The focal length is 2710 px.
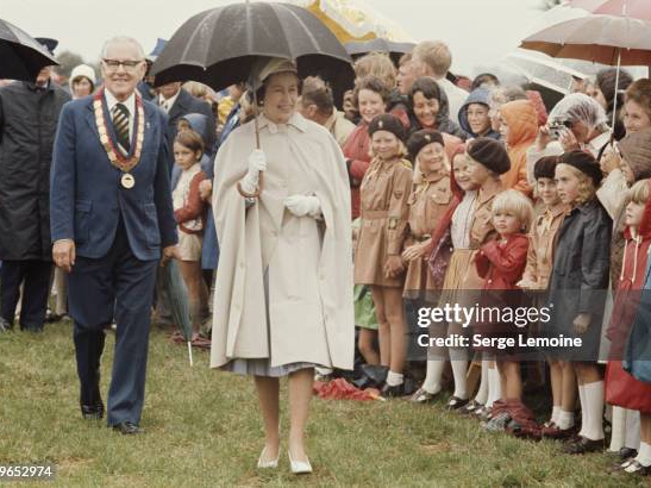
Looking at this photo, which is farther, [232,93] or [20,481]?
[232,93]

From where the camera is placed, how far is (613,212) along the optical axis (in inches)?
603

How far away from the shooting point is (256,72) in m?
14.3

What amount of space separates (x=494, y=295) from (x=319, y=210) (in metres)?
3.55

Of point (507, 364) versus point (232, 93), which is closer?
point (507, 364)

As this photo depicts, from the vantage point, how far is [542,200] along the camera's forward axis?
17.5 metres

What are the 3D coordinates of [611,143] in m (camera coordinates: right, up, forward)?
(1.72, 0.61, 16.32)

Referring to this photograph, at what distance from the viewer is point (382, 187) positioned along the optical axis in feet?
64.1

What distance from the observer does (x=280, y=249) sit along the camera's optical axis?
14087mm

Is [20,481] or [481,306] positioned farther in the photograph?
[481,306]

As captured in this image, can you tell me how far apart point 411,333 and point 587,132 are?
3.19 meters

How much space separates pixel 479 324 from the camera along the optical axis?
58.5 ft

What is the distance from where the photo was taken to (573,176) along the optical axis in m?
15.8

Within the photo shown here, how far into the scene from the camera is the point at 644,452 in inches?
563

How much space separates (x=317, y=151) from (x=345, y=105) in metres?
9.85

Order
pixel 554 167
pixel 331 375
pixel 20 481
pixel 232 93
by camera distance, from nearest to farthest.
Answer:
pixel 20 481
pixel 554 167
pixel 331 375
pixel 232 93

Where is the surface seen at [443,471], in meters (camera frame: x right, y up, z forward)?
(0.63, -1.22, 14.52)

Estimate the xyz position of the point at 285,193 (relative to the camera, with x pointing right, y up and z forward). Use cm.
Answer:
(-21, 26, 1417)

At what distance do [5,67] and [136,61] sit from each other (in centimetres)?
121

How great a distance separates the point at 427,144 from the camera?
1886 cm

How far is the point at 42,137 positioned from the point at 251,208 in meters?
9.44

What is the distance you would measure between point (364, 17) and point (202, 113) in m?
3.41

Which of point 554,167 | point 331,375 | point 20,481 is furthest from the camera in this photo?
point 331,375
